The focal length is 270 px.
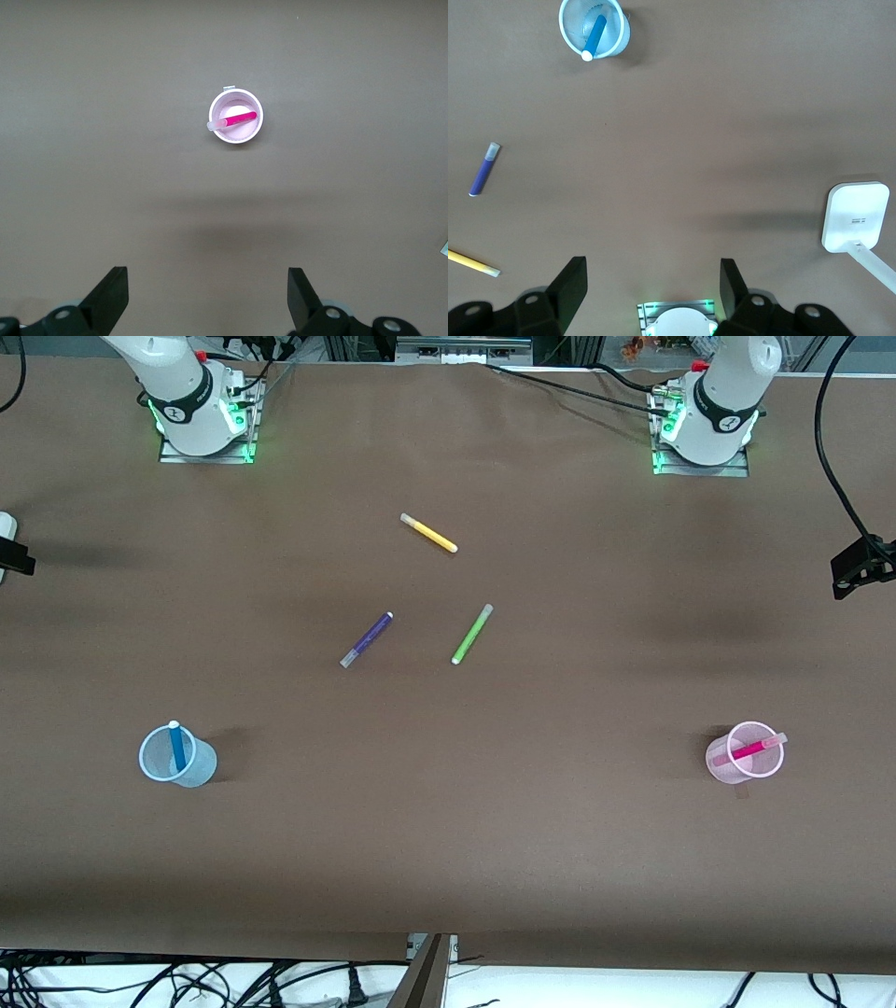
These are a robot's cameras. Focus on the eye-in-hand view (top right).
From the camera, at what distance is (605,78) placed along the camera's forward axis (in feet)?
1.612

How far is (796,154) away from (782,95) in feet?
0.404

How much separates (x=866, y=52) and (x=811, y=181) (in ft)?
0.837

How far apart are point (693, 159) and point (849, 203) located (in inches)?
13.65

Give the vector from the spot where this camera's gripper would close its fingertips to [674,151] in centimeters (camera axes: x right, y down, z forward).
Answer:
(1.2, -9.6, 37.7)

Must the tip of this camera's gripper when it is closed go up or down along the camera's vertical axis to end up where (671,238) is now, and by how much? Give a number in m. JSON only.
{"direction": "down", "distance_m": 0.100}

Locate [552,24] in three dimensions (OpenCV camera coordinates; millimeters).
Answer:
(-208, -247, 459)

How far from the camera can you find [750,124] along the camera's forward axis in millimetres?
523

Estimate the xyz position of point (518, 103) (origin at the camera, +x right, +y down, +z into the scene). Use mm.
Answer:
(-291, -124, 505)

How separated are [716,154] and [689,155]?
0.055 meters

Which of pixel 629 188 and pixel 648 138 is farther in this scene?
pixel 629 188

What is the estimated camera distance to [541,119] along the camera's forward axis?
51.7cm

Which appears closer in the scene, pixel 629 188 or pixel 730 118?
pixel 730 118

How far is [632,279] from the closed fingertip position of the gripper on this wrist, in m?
0.543

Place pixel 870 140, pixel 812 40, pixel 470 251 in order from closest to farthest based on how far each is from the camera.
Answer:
pixel 812 40 < pixel 870 140 < pixel 470 251

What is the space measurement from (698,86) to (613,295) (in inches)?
21.18

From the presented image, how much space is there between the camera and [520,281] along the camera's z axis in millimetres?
659

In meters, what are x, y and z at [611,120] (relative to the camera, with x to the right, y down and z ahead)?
(-0.119, -0.093, 0.519)

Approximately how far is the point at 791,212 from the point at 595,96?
47.5 cm

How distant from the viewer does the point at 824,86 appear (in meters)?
0.499

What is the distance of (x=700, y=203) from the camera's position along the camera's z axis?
58.4 cm

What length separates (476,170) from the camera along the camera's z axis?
1.818 feet

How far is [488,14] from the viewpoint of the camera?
1.485ft

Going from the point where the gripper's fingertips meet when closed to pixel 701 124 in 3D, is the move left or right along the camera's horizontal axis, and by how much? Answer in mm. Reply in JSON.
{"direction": "right", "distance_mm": 65}

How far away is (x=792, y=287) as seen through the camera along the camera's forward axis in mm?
671

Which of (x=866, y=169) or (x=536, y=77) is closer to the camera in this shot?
(x=536, y=77)

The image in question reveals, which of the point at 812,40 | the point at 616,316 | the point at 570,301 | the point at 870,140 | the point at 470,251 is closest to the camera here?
the point at 570,301
